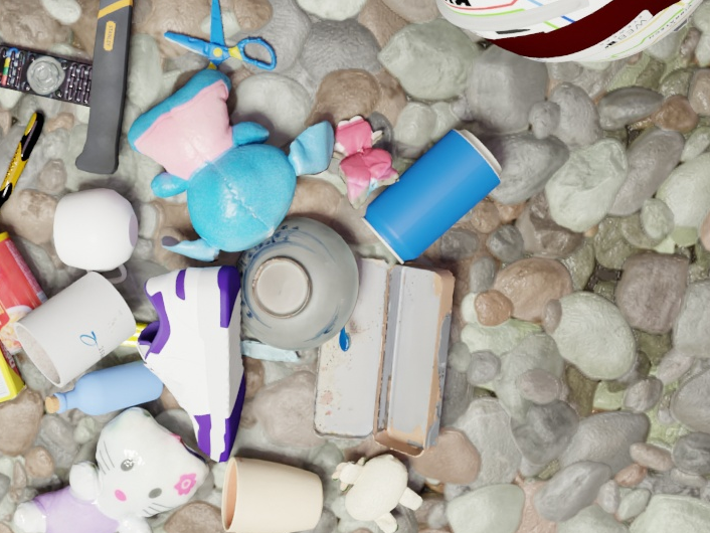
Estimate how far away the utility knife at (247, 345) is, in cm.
105.9
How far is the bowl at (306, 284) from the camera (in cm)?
100.8
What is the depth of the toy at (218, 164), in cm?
98.8
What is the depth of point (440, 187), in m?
0.963
